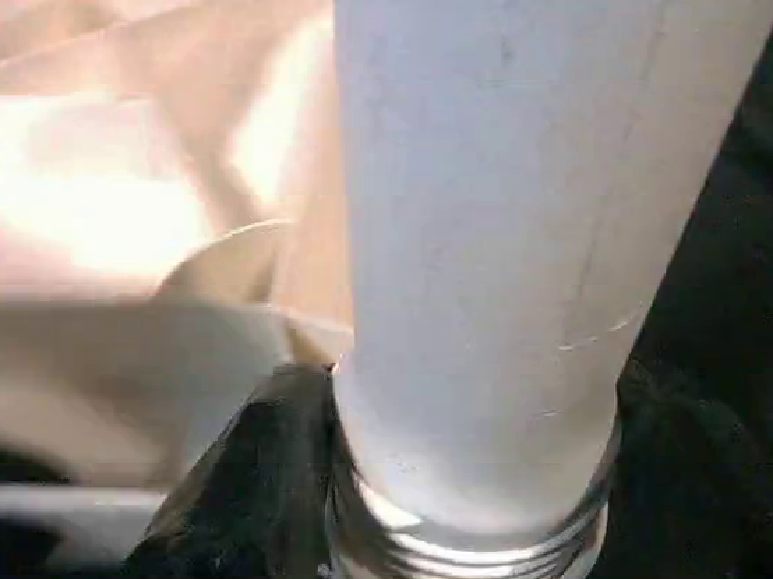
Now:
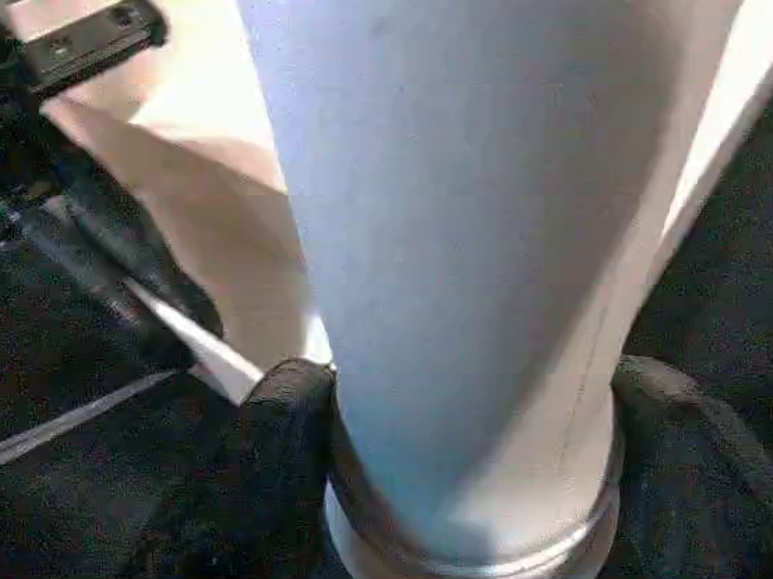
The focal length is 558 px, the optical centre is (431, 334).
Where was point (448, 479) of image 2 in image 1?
moved
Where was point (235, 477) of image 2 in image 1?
on the gripper
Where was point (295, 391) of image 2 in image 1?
on the gripper
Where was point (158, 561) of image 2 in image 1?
on the gripper
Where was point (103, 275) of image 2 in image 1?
out of view
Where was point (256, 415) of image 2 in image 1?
on the gripper
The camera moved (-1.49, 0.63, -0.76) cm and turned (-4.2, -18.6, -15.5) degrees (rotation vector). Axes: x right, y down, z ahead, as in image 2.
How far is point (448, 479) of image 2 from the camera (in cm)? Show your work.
In image 1: it moved, so can't triangulate
Depth by eye ≈ 7.3 cm
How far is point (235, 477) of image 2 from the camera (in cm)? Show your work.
In image 1: it moves with the camera, so can't triangulate
Depth by eye ≈ 6.3 cm
